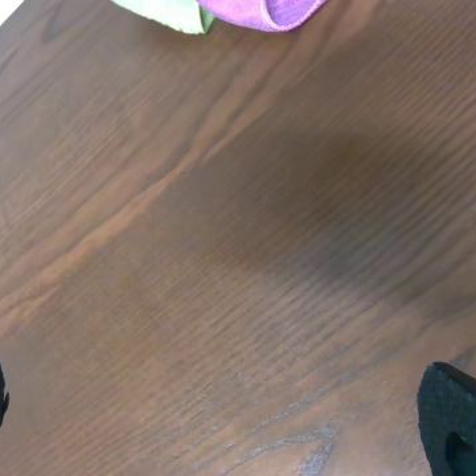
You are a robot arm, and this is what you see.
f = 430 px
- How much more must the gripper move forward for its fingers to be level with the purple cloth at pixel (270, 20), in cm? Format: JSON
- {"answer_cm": 24.2}
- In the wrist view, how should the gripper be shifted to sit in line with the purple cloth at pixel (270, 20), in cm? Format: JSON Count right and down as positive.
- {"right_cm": 3.9, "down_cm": -8.3}
